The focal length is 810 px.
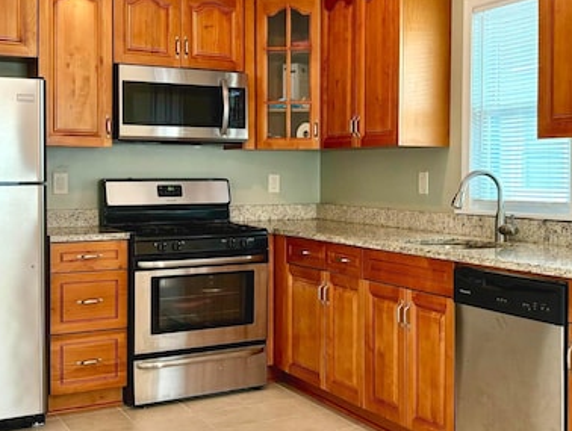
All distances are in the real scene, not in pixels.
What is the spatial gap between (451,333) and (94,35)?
2458 millimetres

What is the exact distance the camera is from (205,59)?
4606 mm

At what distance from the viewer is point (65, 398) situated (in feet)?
13.6

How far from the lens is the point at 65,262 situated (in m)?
4.03

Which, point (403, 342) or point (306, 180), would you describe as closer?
point (403, 342)

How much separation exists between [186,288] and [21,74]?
1.47 metres

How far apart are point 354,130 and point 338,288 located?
0.92 meters

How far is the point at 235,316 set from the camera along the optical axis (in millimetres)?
4446

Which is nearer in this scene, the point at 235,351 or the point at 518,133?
the point at 518,133

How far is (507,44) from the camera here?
12.4ft

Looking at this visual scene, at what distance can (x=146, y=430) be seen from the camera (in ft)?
12.6

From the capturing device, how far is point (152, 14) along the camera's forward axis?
4455 millimetres

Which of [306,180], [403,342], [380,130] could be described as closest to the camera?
[403,342]

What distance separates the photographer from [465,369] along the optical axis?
10.3 feet

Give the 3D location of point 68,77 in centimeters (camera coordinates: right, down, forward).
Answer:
(-114, -72, 425)

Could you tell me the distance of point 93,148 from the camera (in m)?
4.62

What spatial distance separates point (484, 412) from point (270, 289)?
1.78 metres

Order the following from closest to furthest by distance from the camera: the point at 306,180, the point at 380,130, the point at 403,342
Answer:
1. the point at 403,342
2. the point at 380,130
3. the point at 306,180

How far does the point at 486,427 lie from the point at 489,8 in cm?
202

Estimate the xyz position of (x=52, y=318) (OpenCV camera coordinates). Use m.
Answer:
(-1.15, 0.51, 4.03)

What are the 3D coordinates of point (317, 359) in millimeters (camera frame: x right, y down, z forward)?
(163, 749, 4208)

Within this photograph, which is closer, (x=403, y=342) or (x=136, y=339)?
(x=403, y=342)

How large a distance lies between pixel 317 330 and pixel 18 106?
1836 mm
